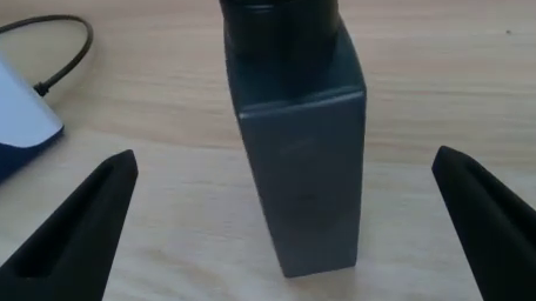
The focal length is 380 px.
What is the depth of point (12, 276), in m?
0.073
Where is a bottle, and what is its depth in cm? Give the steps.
Position in the image: (293, 65)
Endpoints: (239, 124), (364, 103)
Size in the image = √((364 - 239)² + (124 - 103)²) = 127 px
True size ≈ 3.4 cm
Depth = focal length × true size / size in the image = 380 × 3.4 / 127 = 10.2 cm
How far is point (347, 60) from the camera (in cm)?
10.6
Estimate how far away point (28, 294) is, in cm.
7.0
